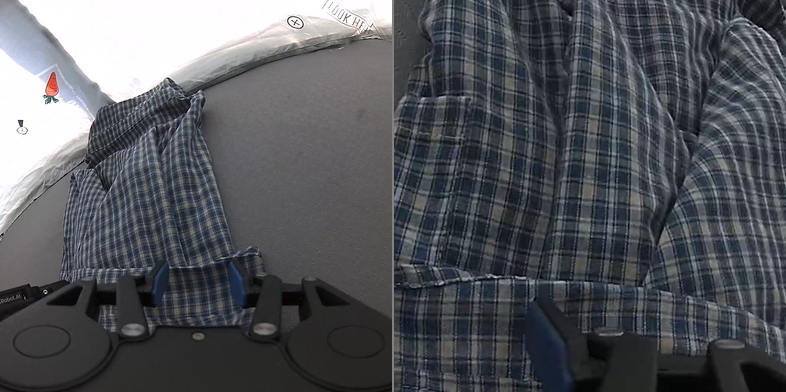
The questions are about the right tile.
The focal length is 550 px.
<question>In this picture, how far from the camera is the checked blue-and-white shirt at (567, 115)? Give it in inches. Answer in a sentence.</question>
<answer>The checked blue-and-white shirt at (567, 115) lies at roughly 8.1 in from the camera.</answer>
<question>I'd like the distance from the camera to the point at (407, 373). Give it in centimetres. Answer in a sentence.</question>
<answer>The camera is separated from the point at (407, 373) by 14.1 cm.</answer>
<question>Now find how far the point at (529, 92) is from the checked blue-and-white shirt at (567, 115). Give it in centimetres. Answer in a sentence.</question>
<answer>The distance from the checked blue-and-white shirt at (567, 115) to the point at (529, 92) is 1.8 cm.</answer>
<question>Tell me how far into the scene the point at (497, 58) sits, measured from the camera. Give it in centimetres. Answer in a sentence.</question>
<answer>Seen from the camera, the point at (497, 58) lies at a depth of 20.5 cm.</answer>
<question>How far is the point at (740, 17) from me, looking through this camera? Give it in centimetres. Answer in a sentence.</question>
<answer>Looking through the camera, the point at (740, 17) is about 30.8 cm away.</answer>
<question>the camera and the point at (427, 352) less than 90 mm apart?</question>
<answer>No</answer>
